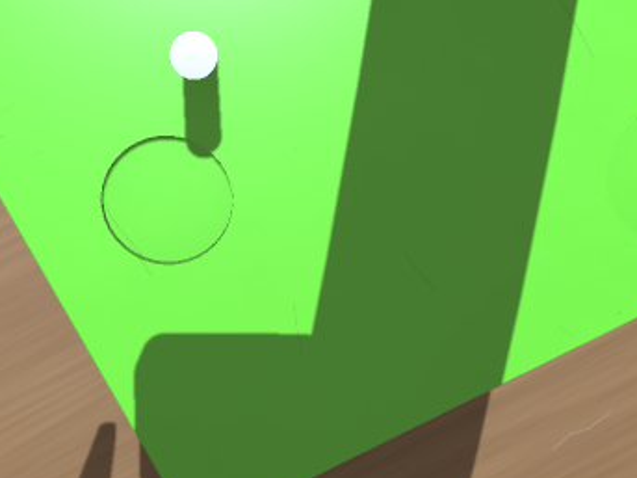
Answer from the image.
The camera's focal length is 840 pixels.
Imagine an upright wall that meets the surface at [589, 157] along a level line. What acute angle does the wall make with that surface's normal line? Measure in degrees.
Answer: 0°
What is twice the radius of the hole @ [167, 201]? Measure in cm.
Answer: 4 centimetres
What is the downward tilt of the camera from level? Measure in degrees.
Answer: 77°
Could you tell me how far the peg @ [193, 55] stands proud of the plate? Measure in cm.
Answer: 6 centimetres
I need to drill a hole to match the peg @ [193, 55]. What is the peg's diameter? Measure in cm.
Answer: 1 centimetre
